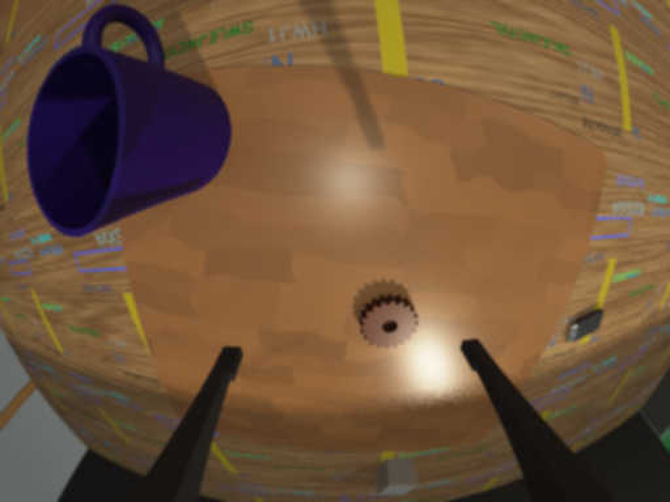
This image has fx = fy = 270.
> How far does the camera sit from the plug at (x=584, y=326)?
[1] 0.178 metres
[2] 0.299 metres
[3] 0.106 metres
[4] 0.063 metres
[1]
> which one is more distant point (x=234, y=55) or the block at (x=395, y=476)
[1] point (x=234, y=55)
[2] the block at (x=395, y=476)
[2]
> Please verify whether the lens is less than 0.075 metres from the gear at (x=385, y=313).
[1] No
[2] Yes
[1]
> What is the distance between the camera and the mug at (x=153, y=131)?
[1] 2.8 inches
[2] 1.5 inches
[1]
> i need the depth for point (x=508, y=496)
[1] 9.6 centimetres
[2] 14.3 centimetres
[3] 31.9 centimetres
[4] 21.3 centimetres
[3]
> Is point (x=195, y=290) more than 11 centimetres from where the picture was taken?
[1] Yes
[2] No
[1]
